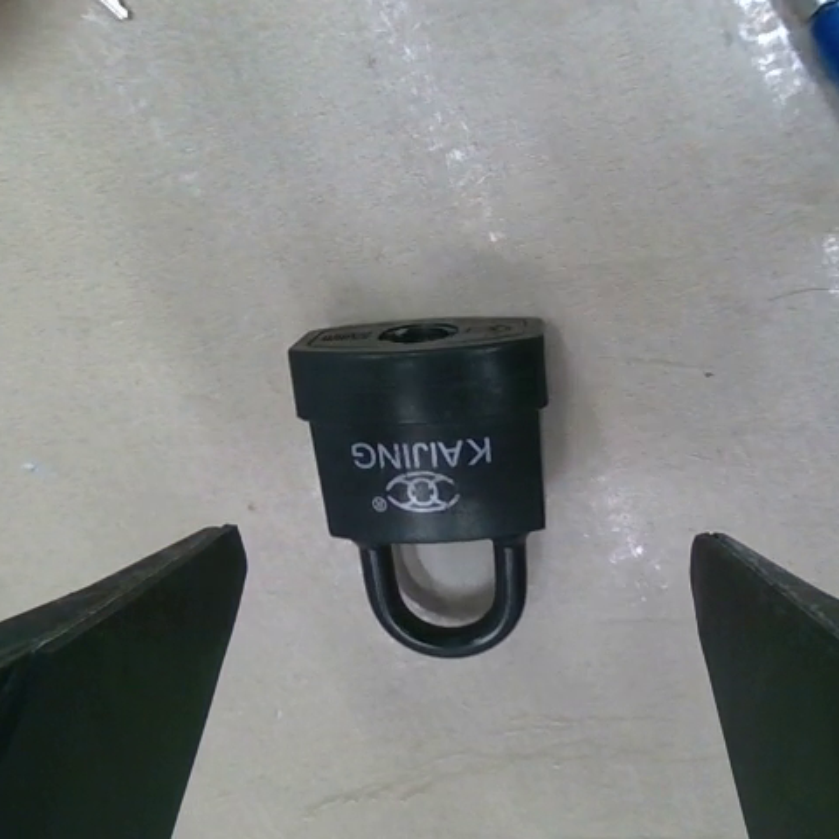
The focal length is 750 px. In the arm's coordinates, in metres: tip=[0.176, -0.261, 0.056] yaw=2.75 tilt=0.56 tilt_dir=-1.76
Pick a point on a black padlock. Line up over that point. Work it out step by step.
Black padlock: at (423, 392)
Where the gripper would land: (480, 505)
Gap right in the picture ~ -0.011 m
Gap up in the picture ~ 0.027 m
Picture right, in the arm's axes = (cos(yaw), sin(yaw)) = (cos(2.75), sin(2.75)) = (-0.924, 0.382)
Picture up, in the arm's axes = (-sin(yaw), cos(yaw)) = (-0.382, -0.924)
Move = gap right * picture right + gap up * picture up = -0.011 * (-0.924, 0.382) + 0.027 * (-0.382, -0.924) = (0.000, -0.029) m
Goal = tip + move = (0.176, -0.261) + (0.000, -0.029) = (0.176, -0.290) m
Length of the move = sqrt(0.000**2 + (-0.029)**2) = 0.029 m
Lined up already (within 0.02 m)? 0.029 >= 0.02, so no
